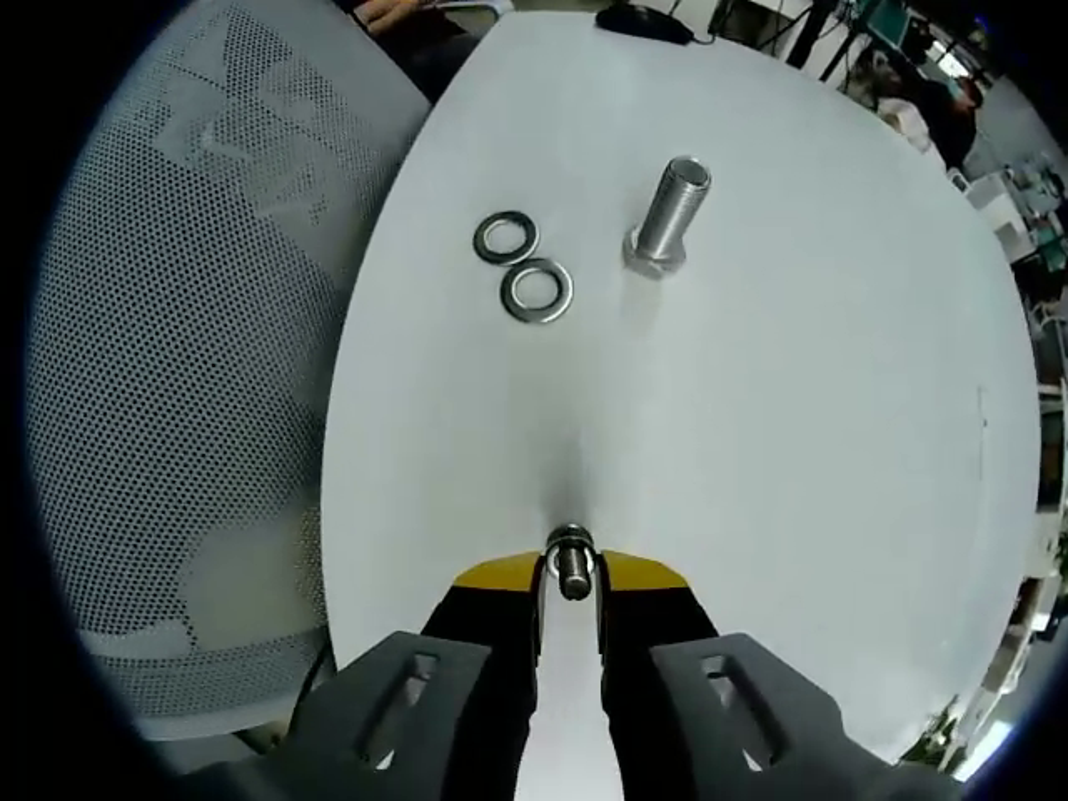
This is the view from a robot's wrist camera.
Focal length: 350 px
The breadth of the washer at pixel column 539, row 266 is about 4 cm.
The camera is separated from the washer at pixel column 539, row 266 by 17 cm.
